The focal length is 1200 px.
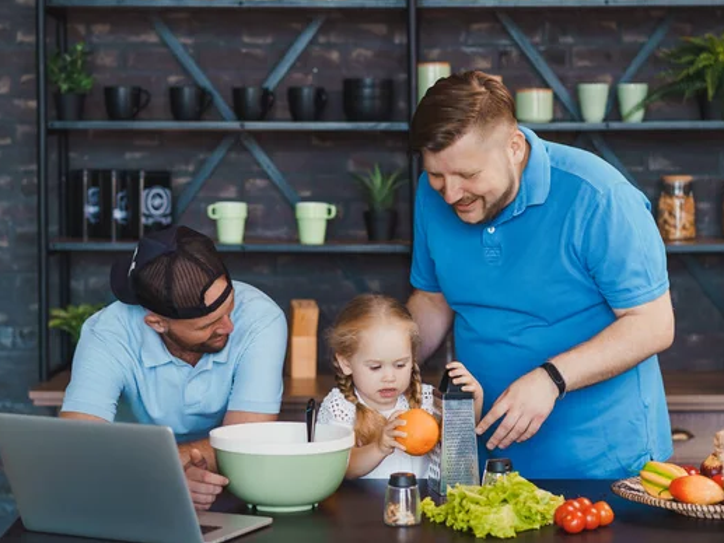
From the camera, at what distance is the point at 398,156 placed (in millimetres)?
4373

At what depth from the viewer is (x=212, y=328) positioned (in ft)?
8.05

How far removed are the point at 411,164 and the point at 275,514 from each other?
2.14 metres

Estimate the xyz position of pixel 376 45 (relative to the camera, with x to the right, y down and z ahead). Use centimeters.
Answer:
(5, -82, 434)

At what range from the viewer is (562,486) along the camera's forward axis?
2256 mm

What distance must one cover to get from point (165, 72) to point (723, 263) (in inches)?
84.3

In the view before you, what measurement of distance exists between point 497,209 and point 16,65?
8.04 ft

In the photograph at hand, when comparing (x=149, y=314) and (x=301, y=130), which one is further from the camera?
(x=301, y=130)

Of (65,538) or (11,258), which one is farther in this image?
(11,258)

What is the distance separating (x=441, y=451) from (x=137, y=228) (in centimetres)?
218

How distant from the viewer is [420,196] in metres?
2.82

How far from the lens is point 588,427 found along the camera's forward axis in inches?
104

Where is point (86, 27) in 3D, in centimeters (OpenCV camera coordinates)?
(-99, -88, 432)

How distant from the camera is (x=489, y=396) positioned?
2.76 m

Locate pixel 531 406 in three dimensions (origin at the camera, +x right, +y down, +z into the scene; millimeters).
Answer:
(328, 262, 2337)

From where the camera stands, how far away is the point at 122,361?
8.45 ft

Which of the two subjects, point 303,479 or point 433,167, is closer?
point 303,479

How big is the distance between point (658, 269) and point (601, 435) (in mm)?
390

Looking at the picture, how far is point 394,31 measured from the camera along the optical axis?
4.34m

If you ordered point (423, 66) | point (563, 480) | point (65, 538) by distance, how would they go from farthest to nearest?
point (423, 66) > point (563, 480) > point (65, 538)

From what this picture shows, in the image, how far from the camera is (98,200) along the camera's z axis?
4.11m

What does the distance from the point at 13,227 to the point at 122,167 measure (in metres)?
0.46

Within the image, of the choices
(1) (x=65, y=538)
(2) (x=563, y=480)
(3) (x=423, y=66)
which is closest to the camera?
(1) (x=65, y=538)
